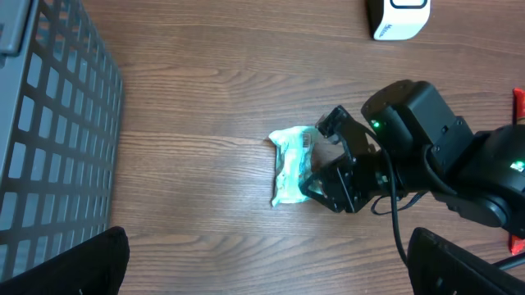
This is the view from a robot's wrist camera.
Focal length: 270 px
the teal packet at x=294, y=139 left-right relation to gripper: Right
the grey basket at x=61, y=82 camera depth: 245 mm
jaw tips to the teal packet at x=294, y=139 forward along the gripper's axis: 329 mm
L/R of the grey basket at x=61, y=82 w.r.t. gripper: Left
